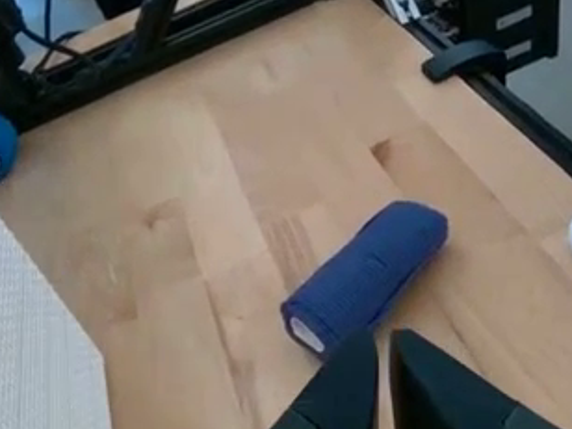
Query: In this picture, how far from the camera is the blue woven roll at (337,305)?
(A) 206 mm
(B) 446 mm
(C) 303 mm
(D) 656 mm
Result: C
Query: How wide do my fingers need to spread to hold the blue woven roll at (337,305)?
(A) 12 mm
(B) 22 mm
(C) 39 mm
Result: C
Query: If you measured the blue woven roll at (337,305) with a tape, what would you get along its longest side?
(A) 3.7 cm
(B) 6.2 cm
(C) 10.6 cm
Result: C
